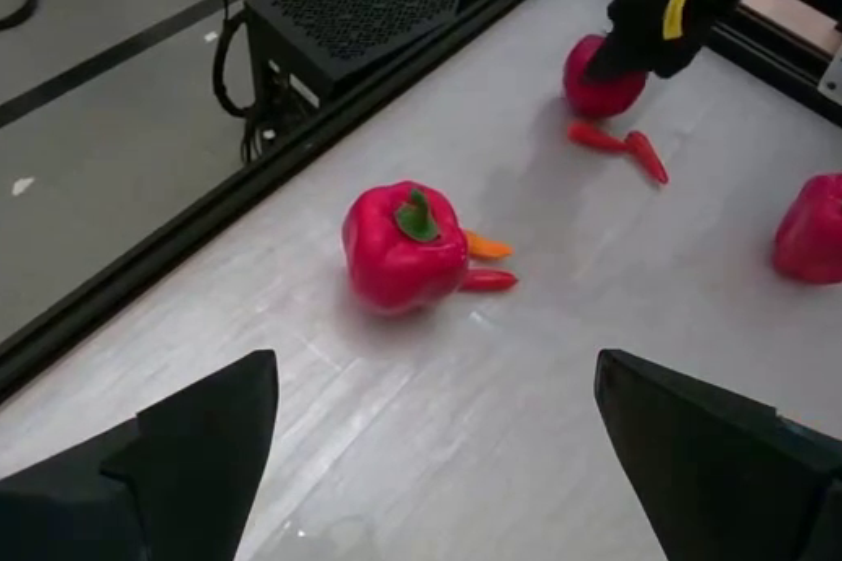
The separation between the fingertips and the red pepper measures 187mm.
